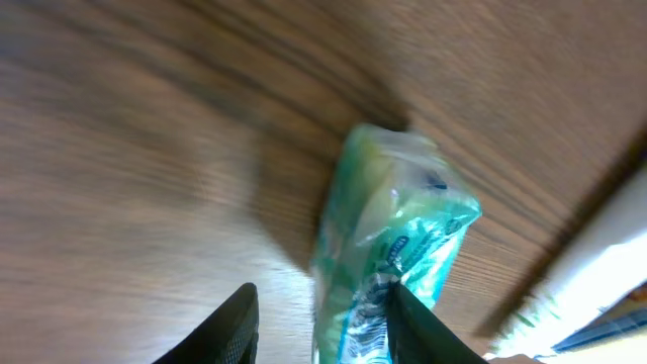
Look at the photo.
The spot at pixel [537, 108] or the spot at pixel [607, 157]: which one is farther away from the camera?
The spot at pixel [607, 157] is more distant.
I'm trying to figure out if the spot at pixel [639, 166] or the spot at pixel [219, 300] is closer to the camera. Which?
The spot at pixel [219, 300] is closest.
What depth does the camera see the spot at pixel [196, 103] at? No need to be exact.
It's roughly 9 cm from the lens.
